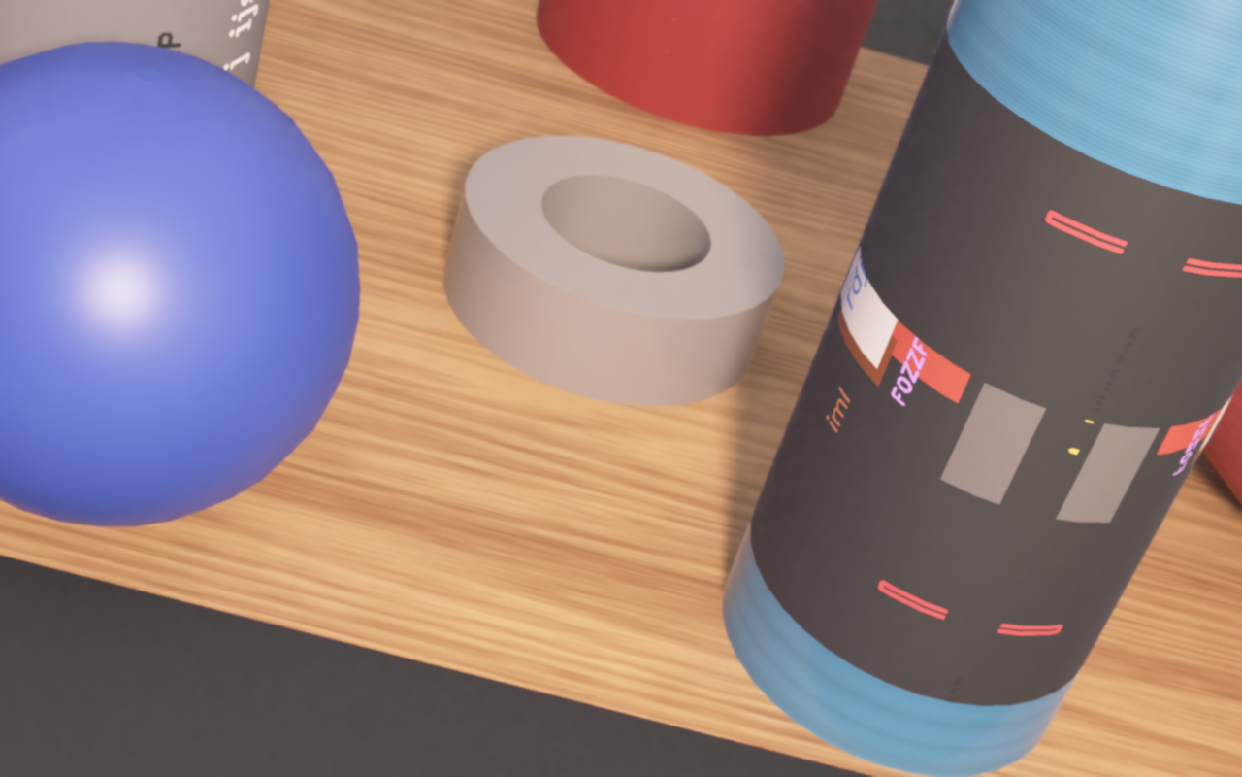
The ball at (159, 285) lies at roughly 237 mm from the camera.
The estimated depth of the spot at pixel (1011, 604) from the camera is 261 mm.
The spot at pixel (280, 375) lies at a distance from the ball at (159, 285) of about 21 mm.
